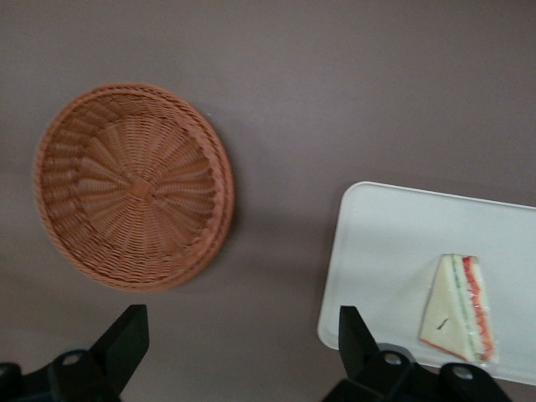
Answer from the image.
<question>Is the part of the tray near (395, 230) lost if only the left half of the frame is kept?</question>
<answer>yes</answer>
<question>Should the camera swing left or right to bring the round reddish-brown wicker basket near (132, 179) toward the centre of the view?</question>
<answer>left</answer>
